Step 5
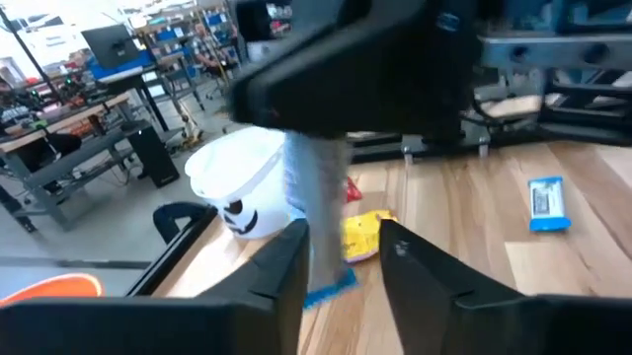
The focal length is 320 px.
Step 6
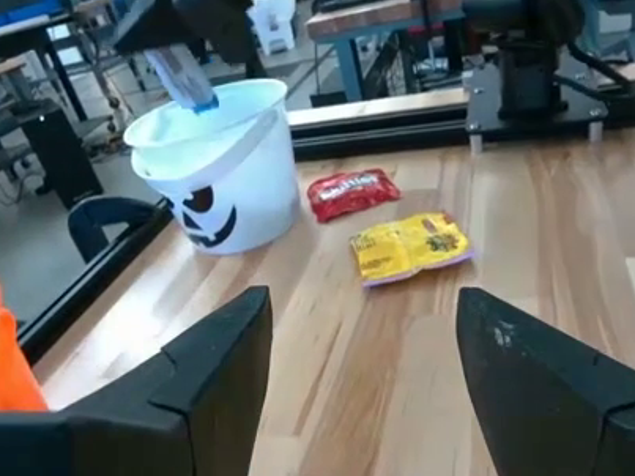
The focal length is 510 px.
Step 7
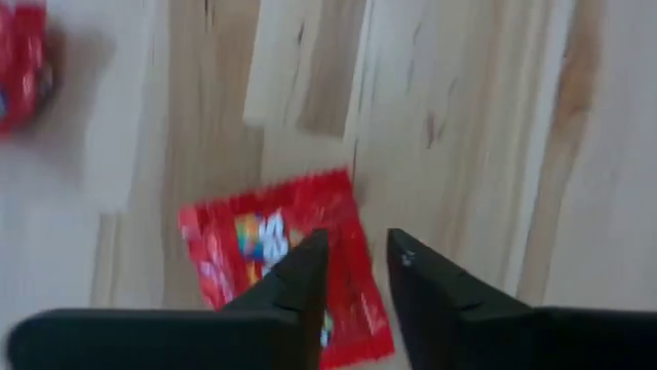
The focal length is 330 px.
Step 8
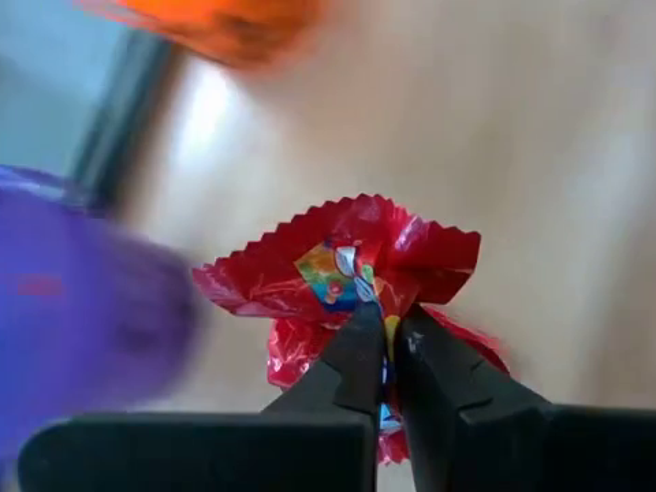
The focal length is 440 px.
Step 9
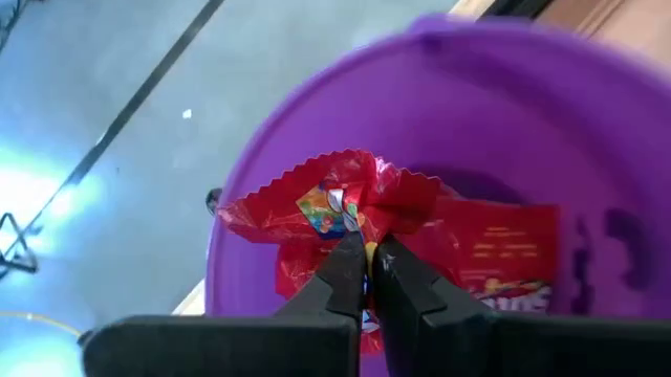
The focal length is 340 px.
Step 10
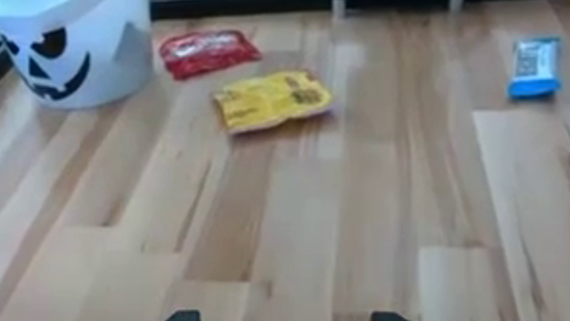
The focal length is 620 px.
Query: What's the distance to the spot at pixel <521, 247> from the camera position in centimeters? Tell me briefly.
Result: Roughly 33.3cm from the viewpoint.
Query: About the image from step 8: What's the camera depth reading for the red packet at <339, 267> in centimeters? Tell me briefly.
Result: 10.9cm or so.
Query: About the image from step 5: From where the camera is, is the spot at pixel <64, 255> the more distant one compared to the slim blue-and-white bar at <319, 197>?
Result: yes
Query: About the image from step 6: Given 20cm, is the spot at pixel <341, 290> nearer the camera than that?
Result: no
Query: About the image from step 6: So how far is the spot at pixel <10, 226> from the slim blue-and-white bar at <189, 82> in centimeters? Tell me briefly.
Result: Just about 326.7cm.
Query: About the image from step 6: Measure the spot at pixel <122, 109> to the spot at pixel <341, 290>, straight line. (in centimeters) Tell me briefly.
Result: Close to 466.7cm.
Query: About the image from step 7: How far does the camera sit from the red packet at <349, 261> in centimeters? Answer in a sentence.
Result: It's about 13.6cm away.
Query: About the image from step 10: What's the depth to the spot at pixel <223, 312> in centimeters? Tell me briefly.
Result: Somewhere near 30.8cm.
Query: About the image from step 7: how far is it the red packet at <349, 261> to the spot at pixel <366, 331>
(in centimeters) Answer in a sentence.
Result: It's about 3.0cm.
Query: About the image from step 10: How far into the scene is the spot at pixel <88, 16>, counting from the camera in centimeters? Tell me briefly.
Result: Depth: 45.8cm.
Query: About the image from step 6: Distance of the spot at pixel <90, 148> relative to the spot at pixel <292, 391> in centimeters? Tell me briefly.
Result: Looks like 401.1cm.
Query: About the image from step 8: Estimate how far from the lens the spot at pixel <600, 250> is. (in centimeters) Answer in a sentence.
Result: It's roughly 20.1cm from the lens.
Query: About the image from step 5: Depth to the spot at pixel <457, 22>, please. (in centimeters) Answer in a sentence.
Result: It's roughly 10.1cm from the lens.
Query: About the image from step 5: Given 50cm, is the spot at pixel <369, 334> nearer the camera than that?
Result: yes
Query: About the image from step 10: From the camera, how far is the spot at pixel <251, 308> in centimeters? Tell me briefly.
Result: Roughly 30.8cm from the viewpoint.
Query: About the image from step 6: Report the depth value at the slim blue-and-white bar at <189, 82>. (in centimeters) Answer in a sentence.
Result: That's 42.5cm.
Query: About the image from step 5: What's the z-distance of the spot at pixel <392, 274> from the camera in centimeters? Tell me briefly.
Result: 9.0cm.
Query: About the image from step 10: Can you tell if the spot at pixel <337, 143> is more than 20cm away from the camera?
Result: yes
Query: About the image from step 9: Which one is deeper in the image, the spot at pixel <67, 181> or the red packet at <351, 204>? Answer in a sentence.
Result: The spot at pixel <67, 181> is the more distant one.
